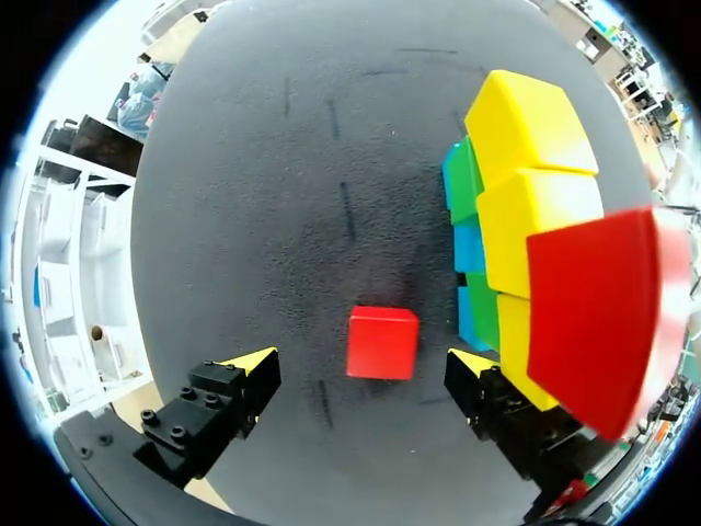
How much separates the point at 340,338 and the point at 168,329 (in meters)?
0.15

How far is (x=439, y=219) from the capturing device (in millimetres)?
126

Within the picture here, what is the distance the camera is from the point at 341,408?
0.13 meters

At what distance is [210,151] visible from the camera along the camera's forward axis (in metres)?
0.14

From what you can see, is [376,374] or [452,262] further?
[452,262]

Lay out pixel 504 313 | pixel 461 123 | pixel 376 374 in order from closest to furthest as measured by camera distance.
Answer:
pixel 504 313, pixel 376 374, pixel 461 123

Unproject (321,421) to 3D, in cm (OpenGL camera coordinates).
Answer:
(-2.7, -10.4, -13.0)

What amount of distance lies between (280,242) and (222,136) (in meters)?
0.11

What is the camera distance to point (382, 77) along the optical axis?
12.8cm

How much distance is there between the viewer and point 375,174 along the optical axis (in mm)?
128

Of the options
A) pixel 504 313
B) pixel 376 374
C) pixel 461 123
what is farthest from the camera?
pixel 461 123

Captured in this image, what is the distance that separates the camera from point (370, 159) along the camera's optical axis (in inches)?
5.05

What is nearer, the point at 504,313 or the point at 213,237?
the point at 504,313

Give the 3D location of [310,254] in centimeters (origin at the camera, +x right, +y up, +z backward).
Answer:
(-2.9, 0.8, -13.0)

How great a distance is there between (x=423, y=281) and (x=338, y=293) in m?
0.05

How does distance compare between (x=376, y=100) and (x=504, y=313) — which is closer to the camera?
(x=504, y=313)

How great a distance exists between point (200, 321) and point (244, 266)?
58 millimetres

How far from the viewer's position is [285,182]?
0.430 ft

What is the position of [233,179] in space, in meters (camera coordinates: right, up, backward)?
(-0.088, 0.061, -0.133)

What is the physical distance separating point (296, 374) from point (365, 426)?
0.194 ft

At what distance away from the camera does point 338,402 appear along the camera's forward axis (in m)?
0.13

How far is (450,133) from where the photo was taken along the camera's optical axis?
125 millimetres

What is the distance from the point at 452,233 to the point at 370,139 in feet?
0.25
